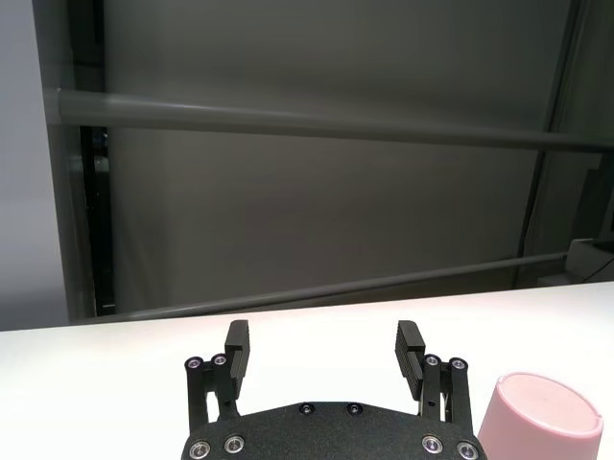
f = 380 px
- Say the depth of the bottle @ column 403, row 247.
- I don't see any bottle in this image.
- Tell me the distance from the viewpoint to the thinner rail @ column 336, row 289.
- 841 mm
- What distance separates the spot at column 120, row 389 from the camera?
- 311 mm
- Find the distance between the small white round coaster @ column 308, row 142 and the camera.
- The camera can't see the small white round coaster from here.
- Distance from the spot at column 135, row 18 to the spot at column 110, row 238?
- 443 mm
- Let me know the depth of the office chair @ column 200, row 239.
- I don't see any office chair in this image.
